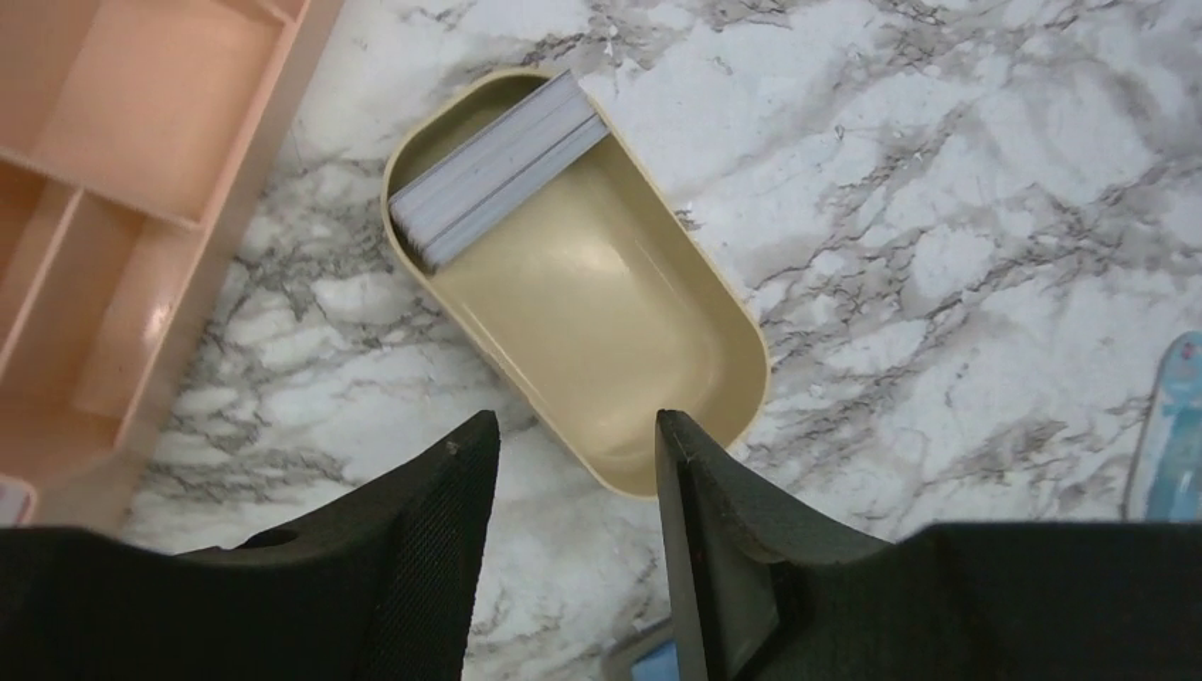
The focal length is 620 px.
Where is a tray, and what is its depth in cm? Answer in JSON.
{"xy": [586, 297], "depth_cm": 29.8}
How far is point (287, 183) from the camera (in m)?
0.25
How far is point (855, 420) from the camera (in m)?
0.36
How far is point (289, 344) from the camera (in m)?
0.26
